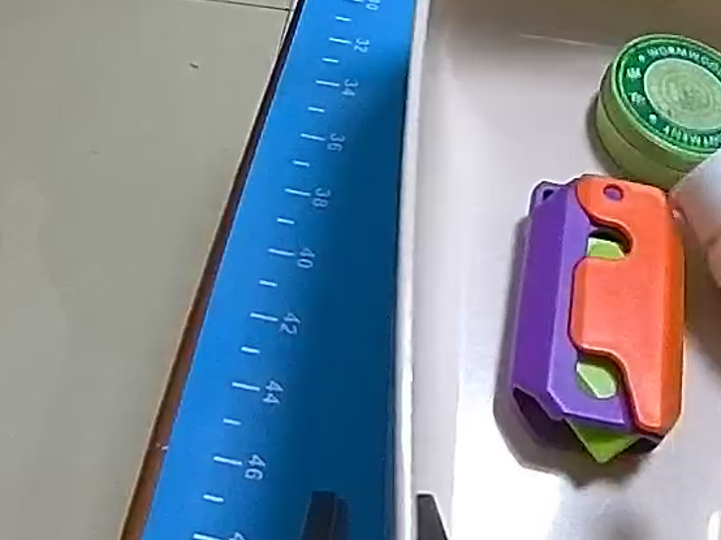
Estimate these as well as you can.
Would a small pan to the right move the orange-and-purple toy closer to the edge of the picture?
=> no
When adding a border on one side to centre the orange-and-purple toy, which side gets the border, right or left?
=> right
